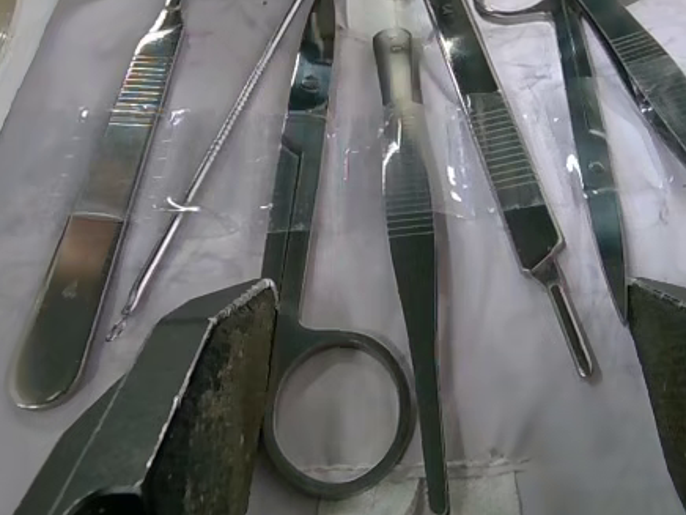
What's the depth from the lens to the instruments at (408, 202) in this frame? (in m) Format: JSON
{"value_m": 0.115}

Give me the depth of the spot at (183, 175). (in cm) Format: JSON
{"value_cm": 12.2}

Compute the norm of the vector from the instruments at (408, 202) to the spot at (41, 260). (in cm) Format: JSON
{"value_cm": 6.5}

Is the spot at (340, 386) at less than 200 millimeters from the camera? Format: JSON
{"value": true}

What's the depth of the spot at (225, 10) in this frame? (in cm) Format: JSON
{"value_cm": 15.1}

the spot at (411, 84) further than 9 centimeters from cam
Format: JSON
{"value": true}

